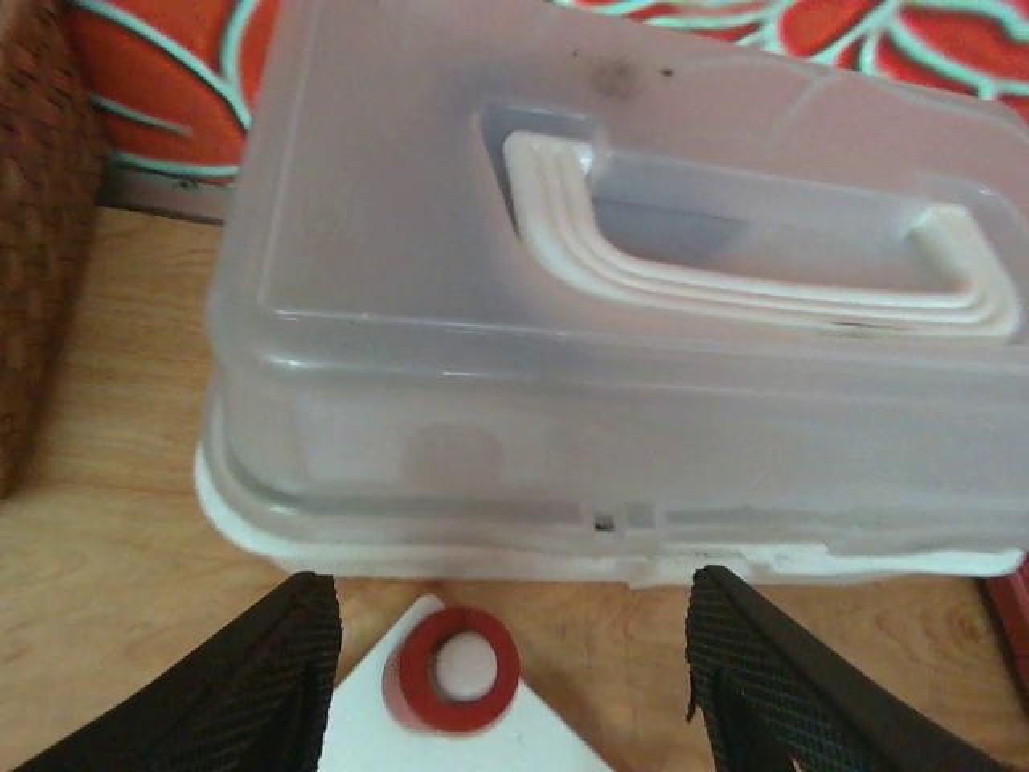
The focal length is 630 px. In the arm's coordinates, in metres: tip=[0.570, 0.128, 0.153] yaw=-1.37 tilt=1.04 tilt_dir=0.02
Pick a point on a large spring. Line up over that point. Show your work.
Large spring: pixel (410, 676)
Spot straight below the gripper: (444, 654)
Error right in the picture ≈ -0.006 m
Error up in the picture ≈ -0.004 m
Picture right, in the arm's axes = (cos(yaw), sin(yaw)) = (cos(-1.37), sin(-1.37)) = (0.199, -0.980)
Picture up, in the arm's axes = (-sin(yaw), cos(yaw)) = (0.980, 0.199)
Move = error right × picture right + error up × picture up = -0.006 × (0.199, -0.980) + (-0.004) × (0.980, 0.199) = (-0.005, 0.005) m
Goal = tip + move = (0.570, 0.128) + (-0.005, 0.005) = (0.565, 0.133) m
Length of the move = √((-0.005)² + 0.005²) = 0.007 m
Already lined up (within 0.02 m)? 0.007 < 0.02, so yes
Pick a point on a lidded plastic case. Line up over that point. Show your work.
Lidded plastic case: pixel (611, 370)
Spot straight below the gripper: (444, 654)
Error right in the picture ≈ 0.018 m
Error up in the picture ≈ 0.042 m
Picture right, in the arm's axes = (cos(yaw), sin(yaw)) = (cos(-1.37), sin(-1.37)) = (0.199, -0.980)
Picture up, in the arm's axes = (-sin(yaw), cos(yaw)) = (0.980, 0.199)
Move = error right × picture right + error up × picture up = 0.018 × (0.199, -0.980) + 0.042 × (0.980, 0.199) = (0.045, -0.009) m
Goal = tip + move = (0.570, 0.128) + (0.045, -0.009) = (0.615, 0.119) m
Length of the move = √(0.045² + (-0.009)²) = 0.046 m
Already lined up (within 0.02 m)? 0.046 ≥ 0.02, so no
